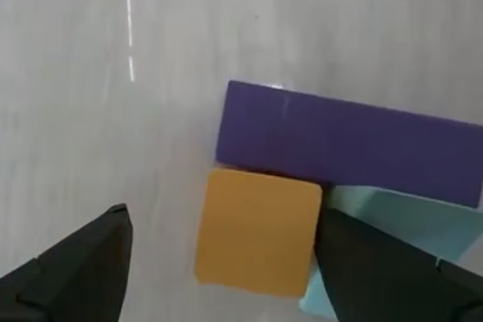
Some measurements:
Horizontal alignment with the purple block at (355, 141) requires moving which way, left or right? It's right for the purple block at (355, 141).
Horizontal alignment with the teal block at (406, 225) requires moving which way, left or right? It's right for the teal block at (406, 225).
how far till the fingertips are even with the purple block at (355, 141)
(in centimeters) 1.5cm more.
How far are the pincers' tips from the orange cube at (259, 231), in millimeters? The gap is 9mm.
